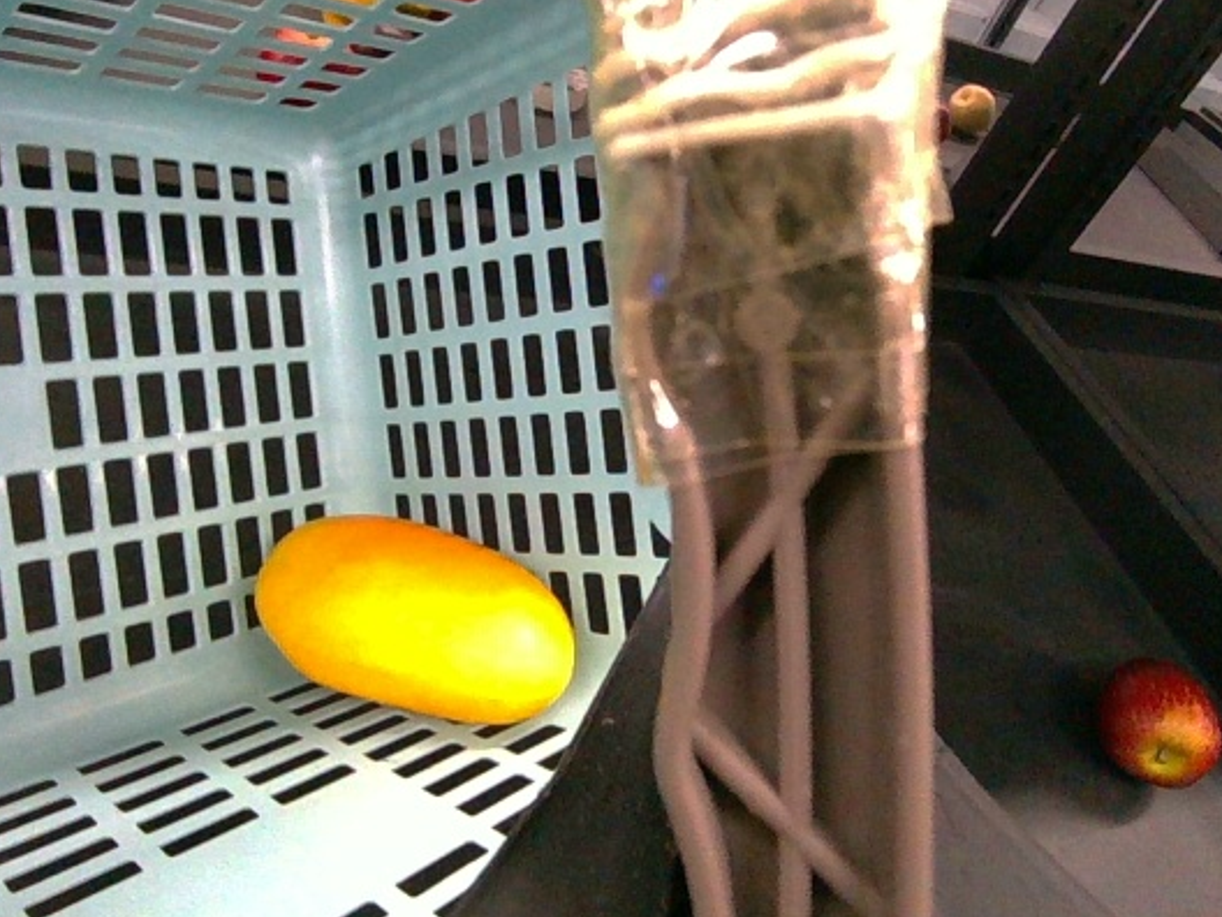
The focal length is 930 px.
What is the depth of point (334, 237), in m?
0.356
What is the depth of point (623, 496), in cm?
30.2
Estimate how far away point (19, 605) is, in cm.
27.9
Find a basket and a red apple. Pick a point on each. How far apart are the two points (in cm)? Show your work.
Basket: pixel (253, 267), depth ≈ 34.1 cm
Red apple: pixel (1158, 714), depth ≈ 65.1 cm
Gap across the image ≈ 58.4 cm
Depth gap = 65.1 - 34.1 = 31.0 cm
Distance = √(gap across the image² + depth gap²) = √(58.4² + 31.0²) = 66.1 cm
